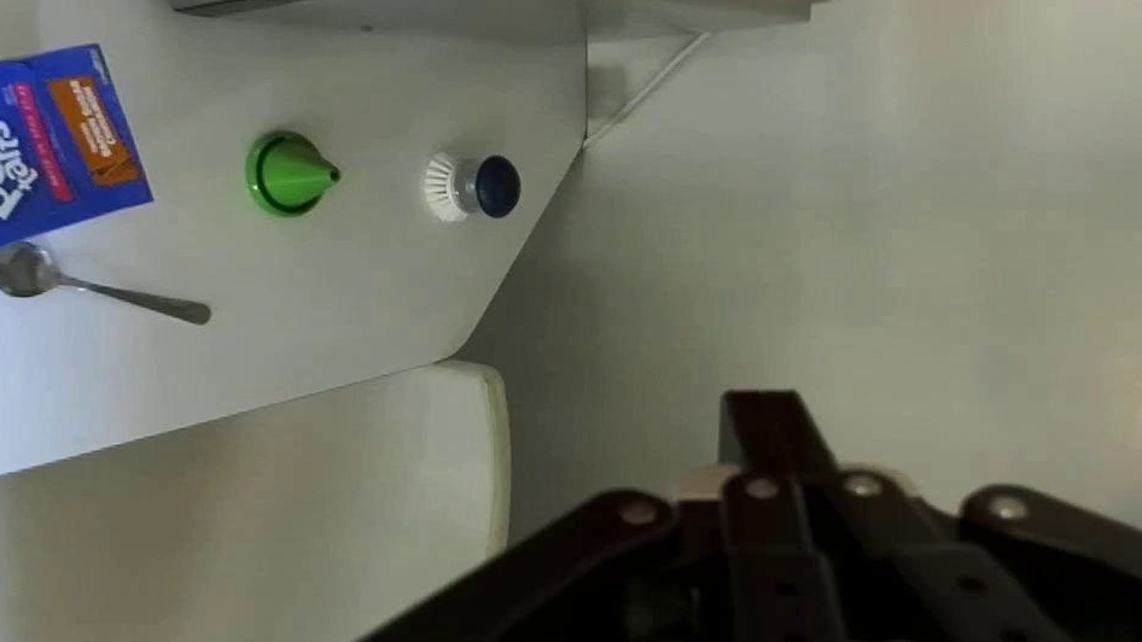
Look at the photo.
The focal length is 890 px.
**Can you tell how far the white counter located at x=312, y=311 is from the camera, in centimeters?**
78.4 cm.

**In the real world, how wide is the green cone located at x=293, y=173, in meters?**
0.069 m.

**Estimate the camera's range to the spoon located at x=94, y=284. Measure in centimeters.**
63.3 cm.

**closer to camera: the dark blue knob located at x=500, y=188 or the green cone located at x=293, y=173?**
The green cone.

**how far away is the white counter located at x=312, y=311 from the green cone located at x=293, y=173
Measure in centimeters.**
13.2 cm.

